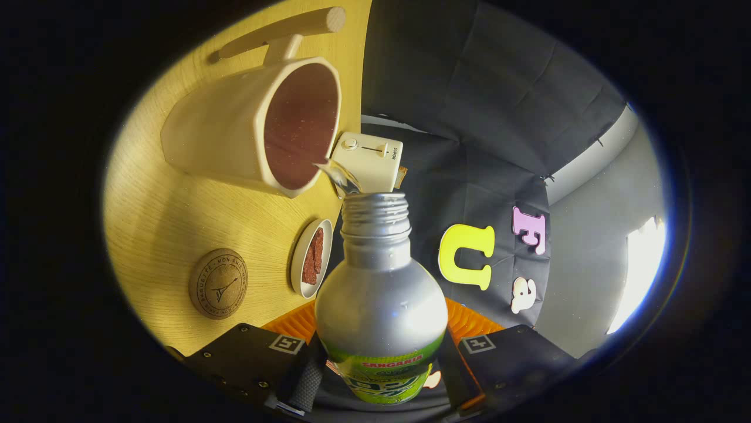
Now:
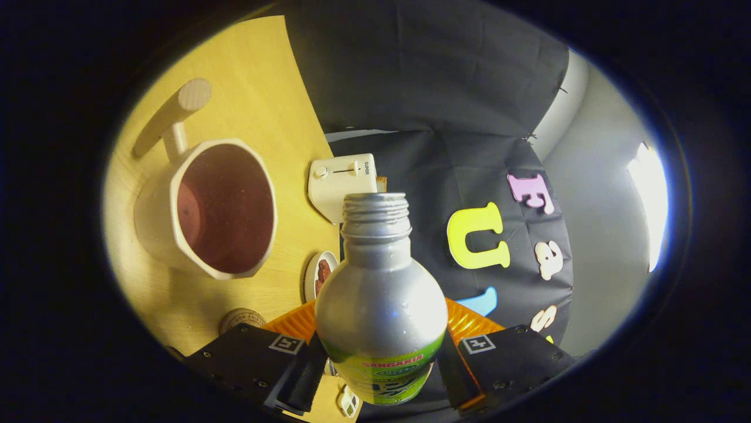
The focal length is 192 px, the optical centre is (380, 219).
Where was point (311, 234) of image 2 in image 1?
[318, 199]
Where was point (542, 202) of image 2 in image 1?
[536, 241]
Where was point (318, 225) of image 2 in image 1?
[326, 193]
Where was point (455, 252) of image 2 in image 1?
[442, 262]
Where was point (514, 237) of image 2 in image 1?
[499, 265]
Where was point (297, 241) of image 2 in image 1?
[304, 200]
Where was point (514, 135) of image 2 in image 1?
[533, 171]
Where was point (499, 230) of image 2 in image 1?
[488, 254]
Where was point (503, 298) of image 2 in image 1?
hidden
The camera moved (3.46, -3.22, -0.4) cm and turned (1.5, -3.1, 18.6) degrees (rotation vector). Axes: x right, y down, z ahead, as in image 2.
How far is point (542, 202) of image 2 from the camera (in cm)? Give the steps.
Same point in image 1: (536, 241)
Lens distortion: too large to triangulate
Depth ~ 83.0 cm
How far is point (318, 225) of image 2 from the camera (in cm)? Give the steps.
Same point in image 1: (326, 193)
Lens distortion: small
Corrected for the turn = (326, 193) rotated by (-1.5, 3.1, -18.6) degrees = (332, 215)
Parallax in x = 332 - 318 = 14 px
Pixels from centre = 332 - 380 = -48 px
Depth = (focal length * move right - pixels from centre * move ahead) / parallax = (192 * 3.46 - (-48) * (-0.4)) / 14 = (664.32 - 19.2) / 14 = 645.12 / 14 = 46.1 cm
